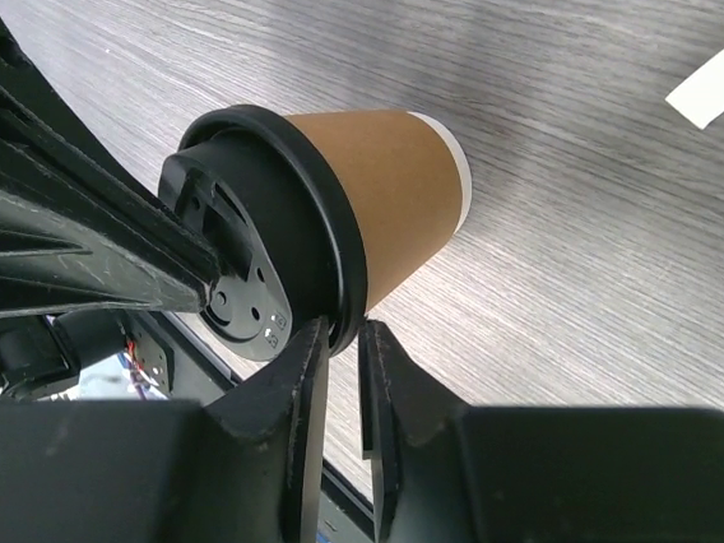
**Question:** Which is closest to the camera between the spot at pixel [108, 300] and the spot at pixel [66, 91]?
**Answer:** the spot at pixel [108, 300]

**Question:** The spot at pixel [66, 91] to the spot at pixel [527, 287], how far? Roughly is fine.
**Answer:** approx. 45 centimetres

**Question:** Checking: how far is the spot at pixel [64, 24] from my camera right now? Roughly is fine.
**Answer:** approx. 40 centimetres

